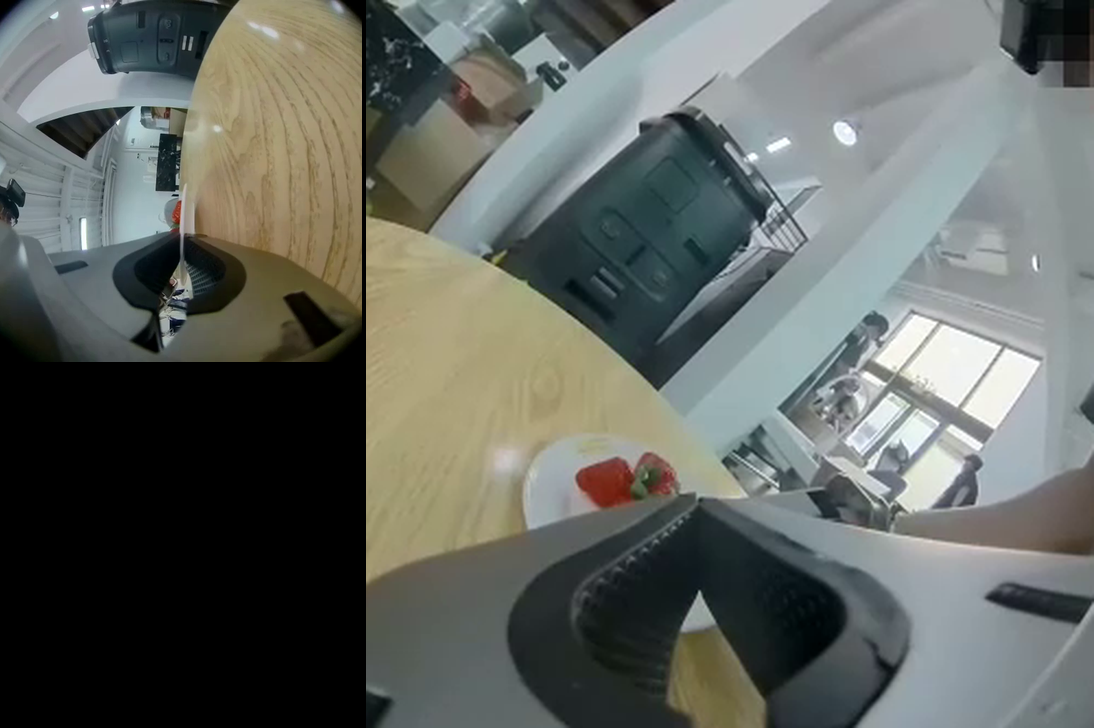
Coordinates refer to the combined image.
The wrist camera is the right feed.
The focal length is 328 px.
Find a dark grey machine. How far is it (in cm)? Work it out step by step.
Pixel: (659, 228)
Edges: (589, 179), (709, 282)
Size in pixels = √((709 - 589)² + (282 - 179)²) = 158 px
True size ≈ 52.1 cm
Depth = focal length × true size / size in pixels = 328 × 52.1 / 158 = 108.2 cm
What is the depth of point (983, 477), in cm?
374.5
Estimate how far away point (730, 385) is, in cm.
85.6
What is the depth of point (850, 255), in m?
0.848
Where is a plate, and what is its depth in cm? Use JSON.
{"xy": [553, 475], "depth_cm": 16.7}
